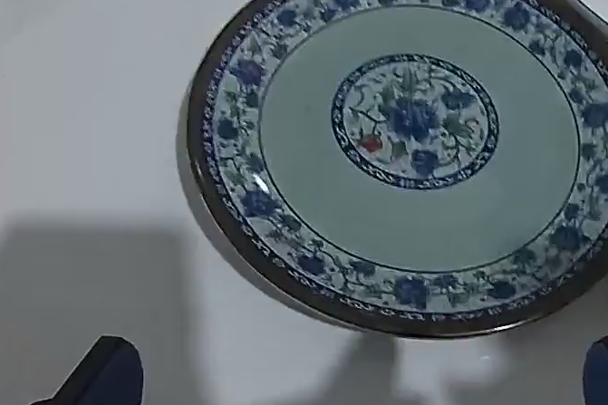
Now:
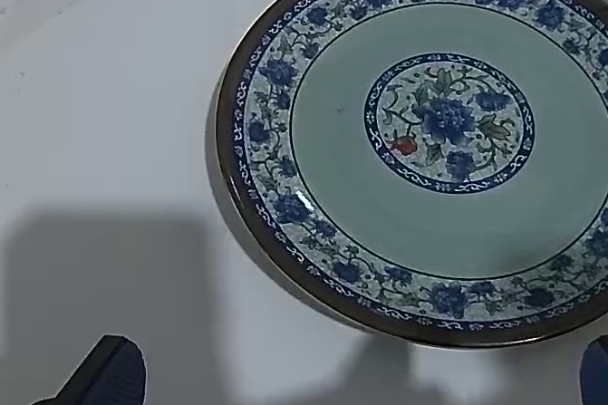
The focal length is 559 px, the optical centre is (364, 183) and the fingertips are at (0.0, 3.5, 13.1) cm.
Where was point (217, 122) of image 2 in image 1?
[187, 122]
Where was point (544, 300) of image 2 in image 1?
[506, 292]
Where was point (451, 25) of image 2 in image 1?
[418, 27]
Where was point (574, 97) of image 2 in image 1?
[539, 96]
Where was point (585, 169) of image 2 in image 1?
[549, 166]
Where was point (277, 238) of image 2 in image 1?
[244, 232]
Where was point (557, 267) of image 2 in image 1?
[520, 261]
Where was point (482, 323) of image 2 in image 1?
[444, 314]
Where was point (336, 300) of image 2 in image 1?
[301, 292]
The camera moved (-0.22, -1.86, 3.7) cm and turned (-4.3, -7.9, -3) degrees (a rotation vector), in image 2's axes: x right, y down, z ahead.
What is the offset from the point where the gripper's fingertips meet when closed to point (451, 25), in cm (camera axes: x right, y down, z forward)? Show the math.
Match in image 1: (418, 27)
Lens distortion: too large to triangulate
Depth by eye ≈ 26.3 cm
Right of the camera ≈ 4.2 cm
Down from the camera ≈ -7.7 cm
Offset = (right, down, depth) − fingertips = (4.2, -7.7, 26.3) − (0.0, 3.5, 13.1) = (4.2, -11.2, 13.2) cm
Would the fingertips close on that exact spot? no
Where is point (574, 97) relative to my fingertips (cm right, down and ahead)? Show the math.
Match in image 1: (539, 96)
Lens distortion: too large to triangulate
Depth by eye ≈ 24.2 cm
Right of the camera ≈ 9.7 cm
Down from the camera ≈ -4.0 cm
Offset = (right, down, depth) − fingertips = (9.7, -4.0, 24.2) − (0.0, 3.5, 13.1) = (9.7, -7.5, 11.1) cm
Would the fingertips close on that exact spot? no
